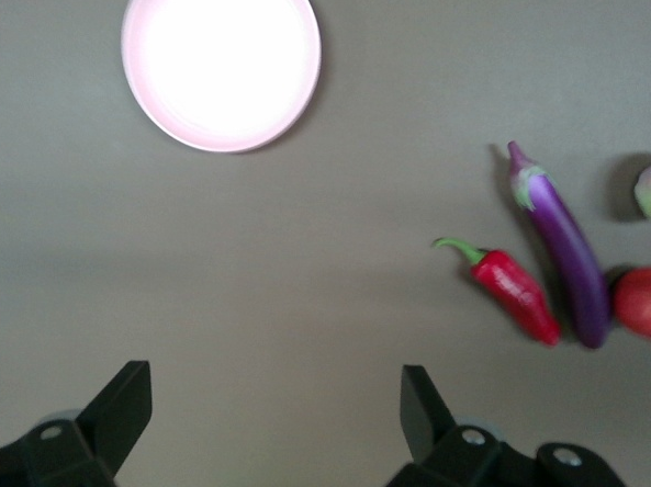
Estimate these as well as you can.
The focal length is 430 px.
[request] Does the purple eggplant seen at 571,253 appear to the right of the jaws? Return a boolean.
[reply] true
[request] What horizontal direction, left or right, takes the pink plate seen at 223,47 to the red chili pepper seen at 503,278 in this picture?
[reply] right
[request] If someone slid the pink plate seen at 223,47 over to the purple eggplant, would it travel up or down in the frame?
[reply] down
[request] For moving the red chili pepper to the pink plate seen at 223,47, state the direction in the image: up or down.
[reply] up
